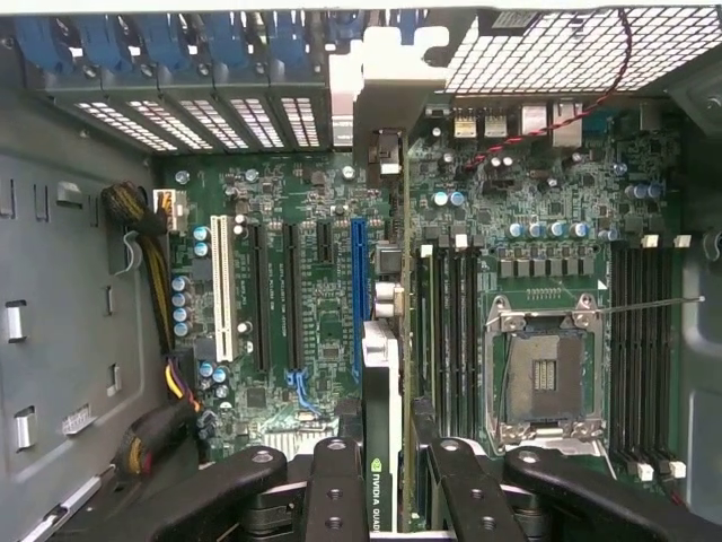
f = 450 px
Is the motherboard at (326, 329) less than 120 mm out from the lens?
Nope.

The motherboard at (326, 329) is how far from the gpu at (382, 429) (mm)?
146

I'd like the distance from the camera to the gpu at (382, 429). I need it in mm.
132

